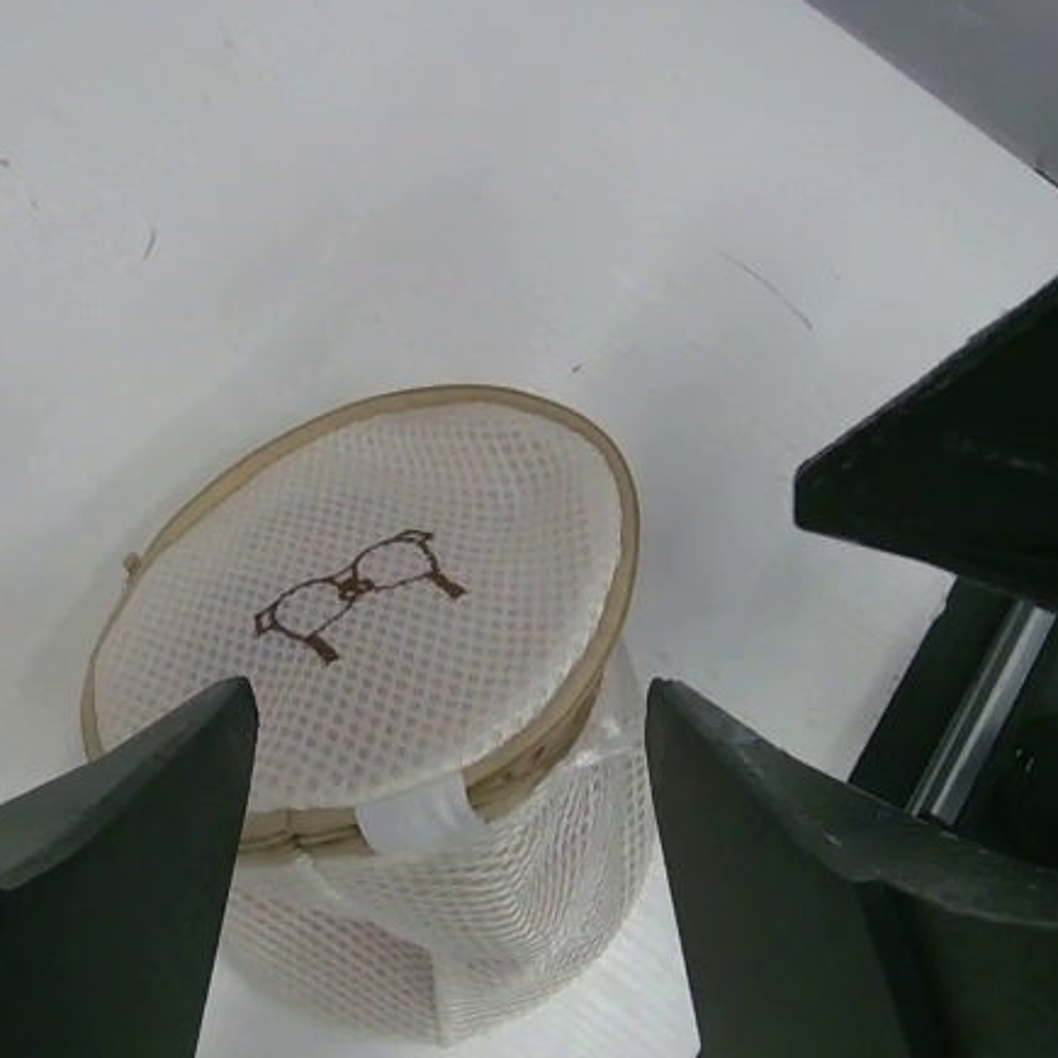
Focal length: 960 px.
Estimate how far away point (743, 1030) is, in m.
0.10
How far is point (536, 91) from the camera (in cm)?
40.4
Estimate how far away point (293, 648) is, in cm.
24.6
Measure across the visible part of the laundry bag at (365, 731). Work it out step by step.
Real span ≈ 21.5 cm
Edges: (352, 408), (378, 1030)
Span in pixels = √((378 − 352)² + (1030 − 408)²) = 623 px
